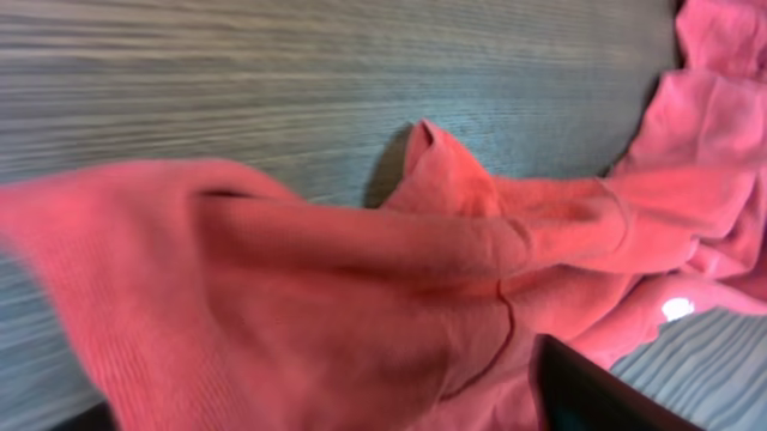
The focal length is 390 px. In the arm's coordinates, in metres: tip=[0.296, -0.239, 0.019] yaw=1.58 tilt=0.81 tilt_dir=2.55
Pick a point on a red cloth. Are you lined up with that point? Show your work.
Red cloth: pixel (267, 311)
Where the gripper would land, going straight down: (340, 342)
Offset right in the picture ≈ -0.022 m
Offset up in the picture ≈ 0.009 m
Picture right, in the arm's axes = (cos(yaw), sin(yaw)) = (cos(1.58), sin(1.58)) = (-0.009, 1.000)
Picture up, in the arm's axes = (-sin(yaw), cos(yaw)) = (-1.000, -0.009)
Move = offset right · picture right + offset up · picture up = -0.022 · (-0.009, 1.000) + 0.009 · (-1.000, -0.009) = (-0.009, -0.022) m
New position = tip + move = (0.296, -0.239) + (-0.009, -0.022) = (0.287, -0.261) m
Length of the move = √((-0.009)² + (-0.022)²) = 0.024 m
Lined up (within 0.02 m)? 0.024 ≥ 0.02, so no
